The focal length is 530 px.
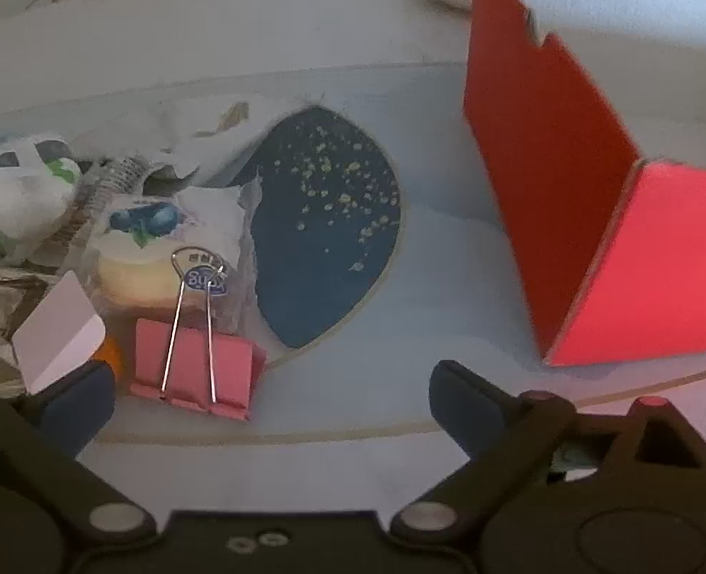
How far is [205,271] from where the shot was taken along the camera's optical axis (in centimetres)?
20.6

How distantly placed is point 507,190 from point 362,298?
0.098 metres

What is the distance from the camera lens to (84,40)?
0.458 meters

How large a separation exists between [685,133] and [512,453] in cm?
37.3

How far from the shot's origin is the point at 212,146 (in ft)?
1.063

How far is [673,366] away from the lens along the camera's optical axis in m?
0.217

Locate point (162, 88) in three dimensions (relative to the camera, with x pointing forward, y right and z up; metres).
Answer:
(0.377, -0.148, 0.157)

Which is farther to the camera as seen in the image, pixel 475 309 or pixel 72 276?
pixel 475 309

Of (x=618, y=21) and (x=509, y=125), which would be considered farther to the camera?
(x=618, y=21)

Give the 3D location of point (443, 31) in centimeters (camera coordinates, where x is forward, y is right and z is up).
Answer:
(43.3, 8.8, 22.6)

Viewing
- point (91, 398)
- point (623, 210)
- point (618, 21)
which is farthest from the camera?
point (618, 21)

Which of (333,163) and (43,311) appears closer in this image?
(43,311)

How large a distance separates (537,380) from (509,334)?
2.6 centimetres

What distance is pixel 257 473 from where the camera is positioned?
0.190 metres

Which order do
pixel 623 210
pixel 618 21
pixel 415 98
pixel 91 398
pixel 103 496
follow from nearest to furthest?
pixel 103 496
pixel 91 398
pixel 623 210
pixel 618 21
pixel 415 98

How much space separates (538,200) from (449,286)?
0.058 m

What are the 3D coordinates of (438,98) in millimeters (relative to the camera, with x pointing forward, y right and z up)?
(357, 64, 132)

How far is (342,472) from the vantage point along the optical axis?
0.629ft

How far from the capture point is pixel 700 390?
208mm

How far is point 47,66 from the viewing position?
42.3cm

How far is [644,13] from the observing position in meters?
0.284

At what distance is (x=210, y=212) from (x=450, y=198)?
13.7 cm

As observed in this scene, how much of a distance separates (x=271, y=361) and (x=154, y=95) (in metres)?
0.262
